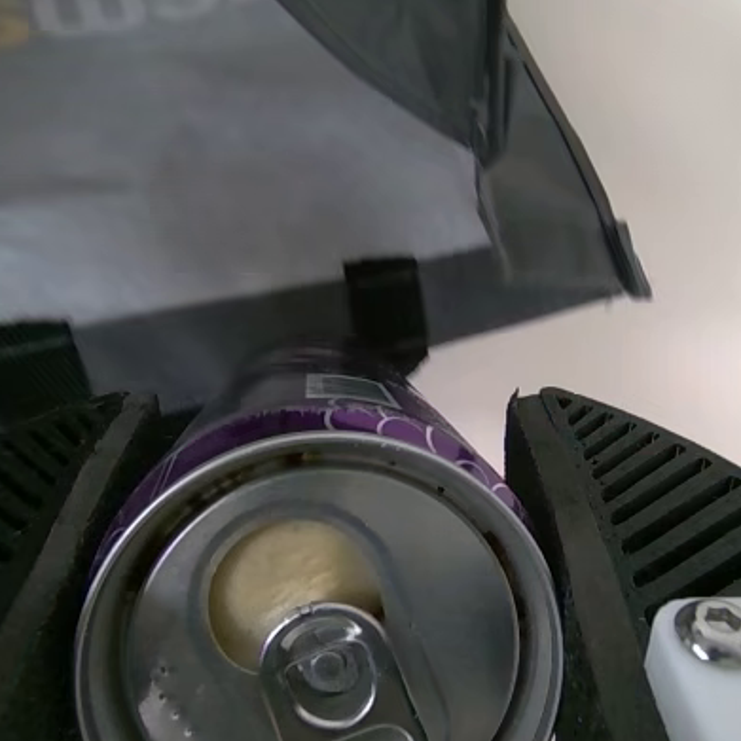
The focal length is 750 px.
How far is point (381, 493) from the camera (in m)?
0.09
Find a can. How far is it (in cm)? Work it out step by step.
Position in the image: (319, 633)
Opposite edges: (91, 583), (550, 583)
Size in pixels = 550 - 91 = 459 px
True size: about 5.1 cm
Distance from the camera = focal length * true size / size in pixels = 750 * 5.1 / 459 = 8.3 cm
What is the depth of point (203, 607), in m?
0.08
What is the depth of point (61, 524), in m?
0.09
